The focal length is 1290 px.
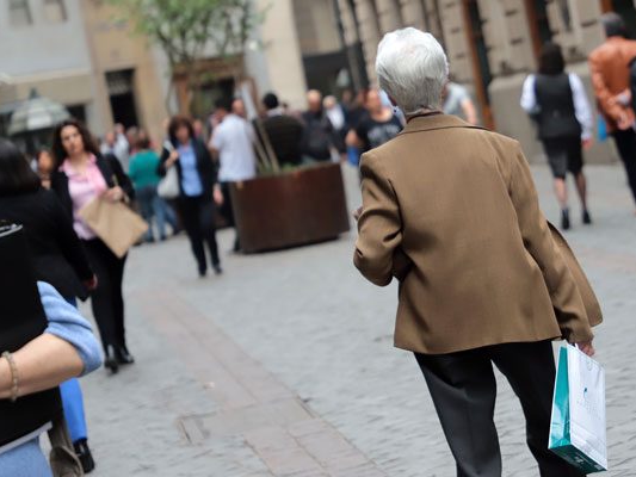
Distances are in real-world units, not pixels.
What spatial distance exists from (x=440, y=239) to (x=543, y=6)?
1816 centimetres

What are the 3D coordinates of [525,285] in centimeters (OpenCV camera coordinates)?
(58, 13, 358)

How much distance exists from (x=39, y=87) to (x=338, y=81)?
9.42m

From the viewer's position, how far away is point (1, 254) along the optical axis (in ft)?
9.55

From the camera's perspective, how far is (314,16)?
146 feet

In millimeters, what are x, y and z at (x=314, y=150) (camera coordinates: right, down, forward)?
(-48, -1182, 17328)

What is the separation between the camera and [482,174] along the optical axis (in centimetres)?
359

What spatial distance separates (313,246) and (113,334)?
6696mm

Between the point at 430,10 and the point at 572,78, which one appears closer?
the point at 572,78

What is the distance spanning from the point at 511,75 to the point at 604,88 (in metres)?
9.86

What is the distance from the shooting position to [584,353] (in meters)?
3.62

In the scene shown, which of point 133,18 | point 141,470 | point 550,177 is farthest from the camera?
point 133,18

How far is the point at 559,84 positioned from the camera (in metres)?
12.4

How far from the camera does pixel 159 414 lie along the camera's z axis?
740 centimetres

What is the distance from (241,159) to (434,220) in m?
12.3

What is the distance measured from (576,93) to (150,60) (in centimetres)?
2710

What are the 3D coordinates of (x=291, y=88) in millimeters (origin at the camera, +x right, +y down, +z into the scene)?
(-834, -4756, 40842)

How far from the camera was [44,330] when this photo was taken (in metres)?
3.10

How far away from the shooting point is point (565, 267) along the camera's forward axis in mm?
3670

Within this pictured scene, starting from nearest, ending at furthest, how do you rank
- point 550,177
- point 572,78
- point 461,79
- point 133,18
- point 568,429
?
point 568,429 → point 572,78 → point 550,177 → point 461,79 → point 133,18

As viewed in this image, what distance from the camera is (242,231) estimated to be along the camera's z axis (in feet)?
51.5

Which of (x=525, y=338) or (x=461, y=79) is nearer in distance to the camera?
(x=525, y=338)
